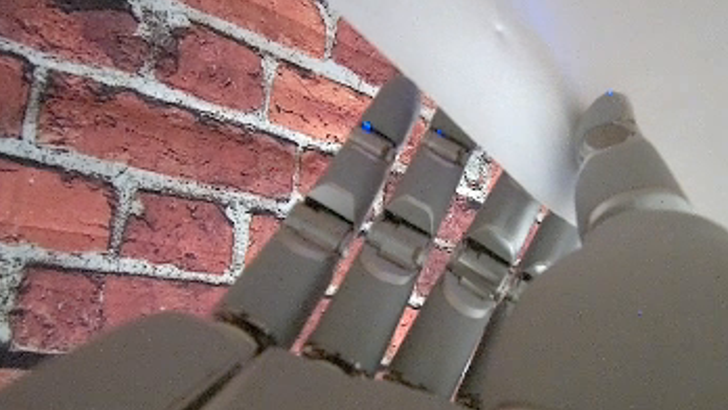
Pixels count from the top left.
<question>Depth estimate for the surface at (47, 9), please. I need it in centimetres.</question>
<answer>43</answer>
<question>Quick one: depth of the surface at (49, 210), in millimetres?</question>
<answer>411</answer>
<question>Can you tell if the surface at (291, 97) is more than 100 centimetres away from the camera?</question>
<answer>no</answer>
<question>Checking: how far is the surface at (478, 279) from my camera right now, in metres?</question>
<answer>0.12</answer>
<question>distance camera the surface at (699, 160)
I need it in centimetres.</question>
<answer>13</answer>
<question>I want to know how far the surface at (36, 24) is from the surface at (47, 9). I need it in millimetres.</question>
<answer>13</answer>
